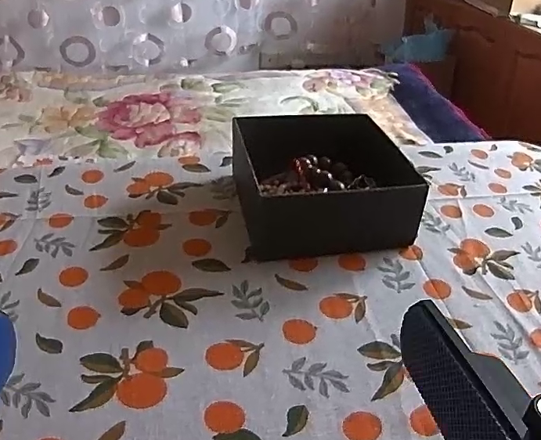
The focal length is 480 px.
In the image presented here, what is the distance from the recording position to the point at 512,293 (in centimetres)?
32.7

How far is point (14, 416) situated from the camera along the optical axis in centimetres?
21.8

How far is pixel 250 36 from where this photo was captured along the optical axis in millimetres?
2095

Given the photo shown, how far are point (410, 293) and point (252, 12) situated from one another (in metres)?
1.977

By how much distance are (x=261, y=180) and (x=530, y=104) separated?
1.500 meters

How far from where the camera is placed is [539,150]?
528 millimetres

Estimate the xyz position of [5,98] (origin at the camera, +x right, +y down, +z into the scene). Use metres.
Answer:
(-0.718, -0.325, 1.143)

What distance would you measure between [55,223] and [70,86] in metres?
1.081

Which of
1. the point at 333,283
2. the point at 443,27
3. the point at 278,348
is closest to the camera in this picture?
the point at 278,348

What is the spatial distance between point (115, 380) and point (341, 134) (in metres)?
0.288

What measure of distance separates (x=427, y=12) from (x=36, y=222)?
6.998 feet

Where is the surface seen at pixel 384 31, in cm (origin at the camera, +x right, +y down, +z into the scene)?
(58.3, -90.8, 220.3)

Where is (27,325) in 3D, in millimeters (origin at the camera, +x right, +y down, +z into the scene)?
(-151, 70, 272)

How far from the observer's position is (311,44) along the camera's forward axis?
7.075 feet

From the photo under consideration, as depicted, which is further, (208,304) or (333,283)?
(333,283)

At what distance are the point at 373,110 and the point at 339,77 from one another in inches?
8.86

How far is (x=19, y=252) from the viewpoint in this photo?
0.328 m

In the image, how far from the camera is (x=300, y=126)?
0.420 meters

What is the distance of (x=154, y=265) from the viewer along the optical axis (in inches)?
13.06

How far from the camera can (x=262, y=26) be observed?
207.8 cm

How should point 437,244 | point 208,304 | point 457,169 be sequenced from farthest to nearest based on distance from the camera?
point 457,169, point 437,244, point 208,304

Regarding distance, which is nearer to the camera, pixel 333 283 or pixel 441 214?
pixel 333 283

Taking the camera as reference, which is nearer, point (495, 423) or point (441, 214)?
point (495, 423)
